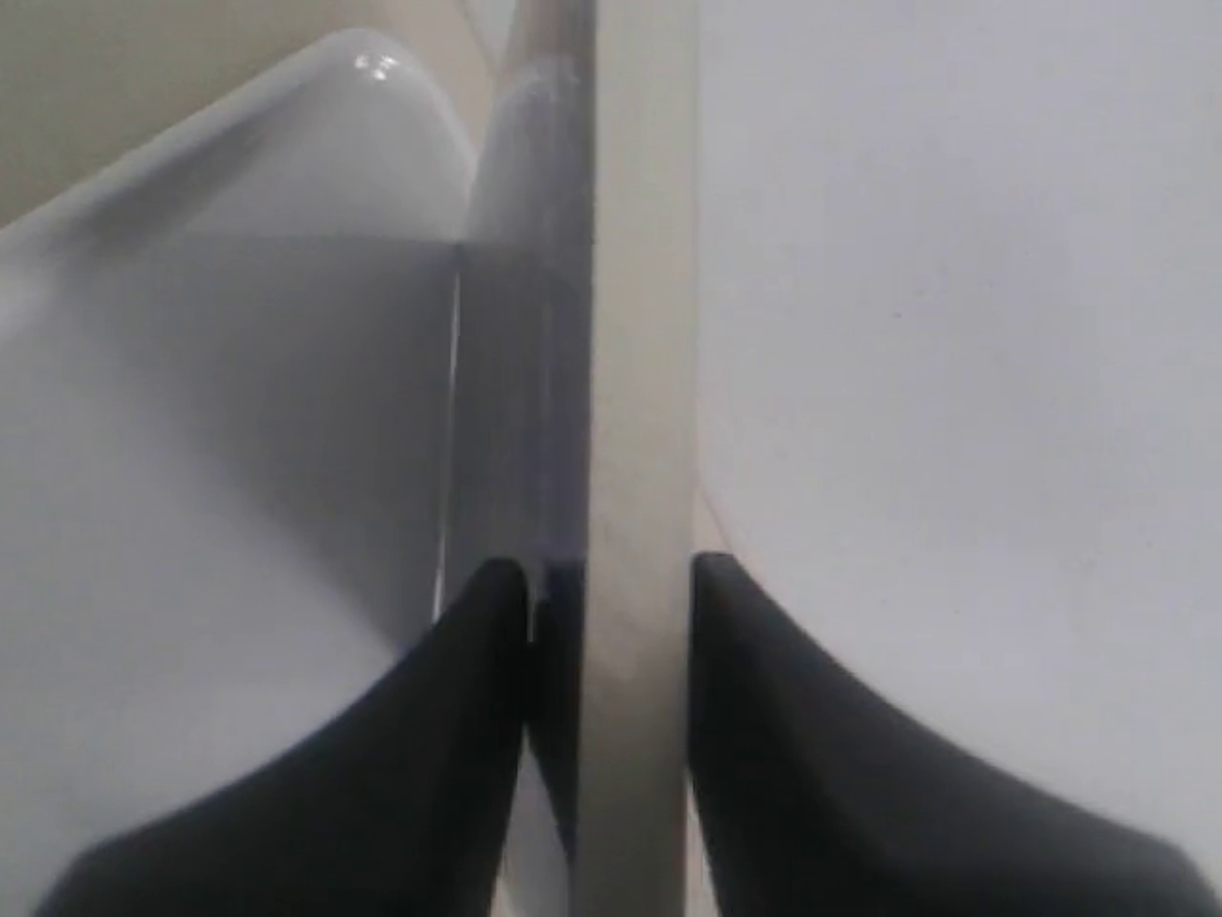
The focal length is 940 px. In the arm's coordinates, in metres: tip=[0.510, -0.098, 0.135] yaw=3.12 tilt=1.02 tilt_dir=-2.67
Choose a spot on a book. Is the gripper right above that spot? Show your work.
Book: pixel (640, 344)
Going straight down, the gripper lands at: (36, 580)
Offset right in the picture ≈ -0.019 m, ignoring height (the point only appears right of the landing spot because of the viewpoint)
Offset up in the picture ≈ 0.038 m
Picture right, in the arm's axes = (cos(yaw), sin(yaw)) = (cos(3.12), sin(3.12)) = (-1.000, 0.022)
Picture up, in the arm's axes = (-sin(yaw), cos(yaw)) = (-0.022, -1.000)
Move = offset right × picture right + offset up × picture up = -0.019 × (-1.000, 0.022) + 0.038 × (-0.022, -1.000) = (0.018, -0.038) m
New position = tip + move = (0.510, -0.098) + (0.018, -0.038) = (0.528, -0.136) m
Distance to move = √(0.018² + (-0.038)²) = 0.042 m
Lined up (within 0.02 m)? 0.042 ≥ 0.02, so no
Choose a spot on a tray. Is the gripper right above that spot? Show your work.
Tray: pixel (210, 421)
Going straight down, the gripper lands at: (36, 580)
Offset right in the picture ≈ 0.041 m
Offset up in the picture ≈ 0.037 m
Picture right, in the arm's axes = (cos(yaw), sin(yaw)) = (cos(3.12), sin(3.12)) = (-1.000, 0.022)
Picture up, in the arm's axes = (-sin(yaw), cos(yaw)) = (-0.022, -1.000)
Move = offset right × picture right + offset up × picture up = 0.041 × (-1.000, 0.022) + 0.037 × (-0.022, -1.000) = (-0.042, -0.036) m
New position = tip + move = (0.510, -0.098) + (-0.042, -0.036) = (0.468, -0.134) m
Distance to move = √((-0.042)² + (-0.036)²) = 0.055 m
Lined up (within 0.02 m)? 0.055 ≥ 0.02, so no
